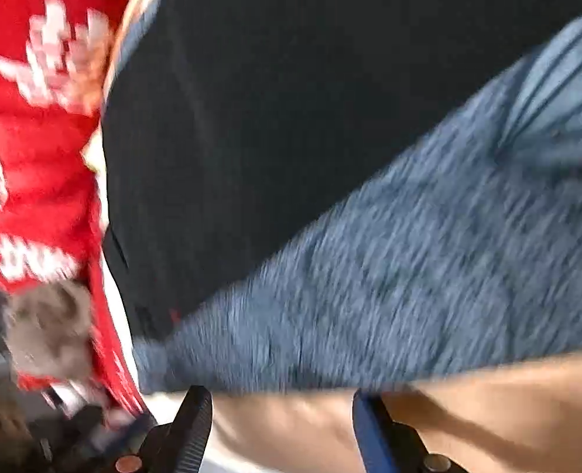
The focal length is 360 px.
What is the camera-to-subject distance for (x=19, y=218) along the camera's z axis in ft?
2.385

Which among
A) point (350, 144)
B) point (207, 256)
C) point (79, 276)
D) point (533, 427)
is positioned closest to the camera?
point (533, 427)

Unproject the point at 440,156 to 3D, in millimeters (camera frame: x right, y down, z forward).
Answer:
(38, -22, 88)

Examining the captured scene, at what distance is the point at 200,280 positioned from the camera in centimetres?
19.1

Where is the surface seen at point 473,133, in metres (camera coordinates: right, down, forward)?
(0.044, -0.027, 0.079)

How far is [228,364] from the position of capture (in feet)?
0.587

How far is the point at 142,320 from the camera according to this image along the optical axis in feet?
0.894

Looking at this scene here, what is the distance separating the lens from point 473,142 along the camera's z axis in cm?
8.0

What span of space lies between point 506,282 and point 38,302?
4.489 feet

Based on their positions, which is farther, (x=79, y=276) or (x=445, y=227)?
(x=79, y=276)

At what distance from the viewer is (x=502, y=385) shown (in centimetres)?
7.9

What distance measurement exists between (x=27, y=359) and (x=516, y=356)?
4.612 feet

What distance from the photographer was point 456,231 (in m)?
0.086

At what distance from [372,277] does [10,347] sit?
4.616 feet

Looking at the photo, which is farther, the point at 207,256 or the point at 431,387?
the point at 207,256

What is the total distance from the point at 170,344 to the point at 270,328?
0.120 metres

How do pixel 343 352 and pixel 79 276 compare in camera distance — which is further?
pixel 79 276

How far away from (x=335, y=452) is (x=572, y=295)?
4.54 inches

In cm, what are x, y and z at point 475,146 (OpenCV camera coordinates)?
(4.4, -2.4, 7.9)

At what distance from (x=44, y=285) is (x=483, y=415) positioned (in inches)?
54.19

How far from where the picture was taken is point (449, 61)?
0.081 meters

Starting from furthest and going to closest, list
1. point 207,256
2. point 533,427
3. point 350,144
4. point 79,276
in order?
point 79,276 → point 207,256 → point 350,144 → point 533,427

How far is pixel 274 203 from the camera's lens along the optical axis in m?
0.140
